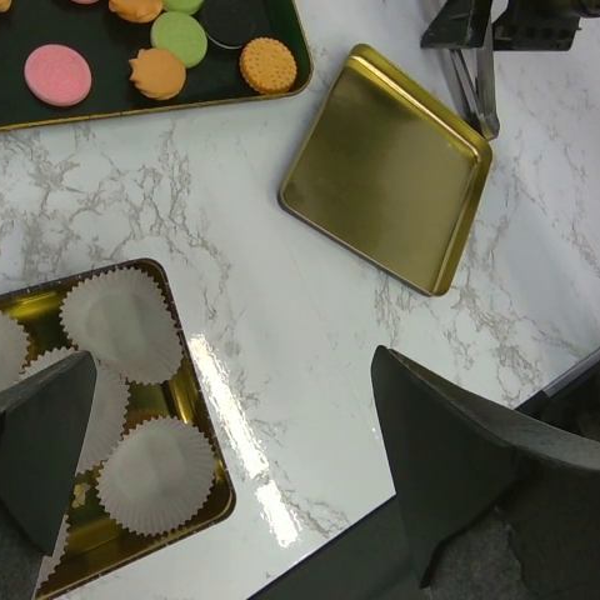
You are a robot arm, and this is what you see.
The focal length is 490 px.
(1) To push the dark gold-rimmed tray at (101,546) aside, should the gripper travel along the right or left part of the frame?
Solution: left
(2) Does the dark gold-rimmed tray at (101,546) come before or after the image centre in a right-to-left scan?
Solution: after
